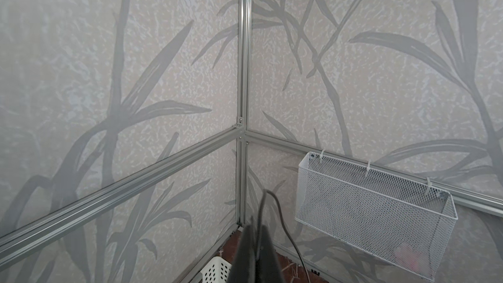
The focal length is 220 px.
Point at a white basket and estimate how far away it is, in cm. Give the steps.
Pixel: (383, 212)
Edge pixels: (356, 247), (385, 172)
Size in pixels = sqrt((385 - 356)^2 + (247 - 172)^2) = 80 px
Real size ≈ 20.1 cm
Depth = focal length * real size / size in pixels = 220 * 20.1 / 80 = 55.3 cm
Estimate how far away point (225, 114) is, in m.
0.740
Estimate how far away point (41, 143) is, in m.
0.350
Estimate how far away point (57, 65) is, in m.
0.350
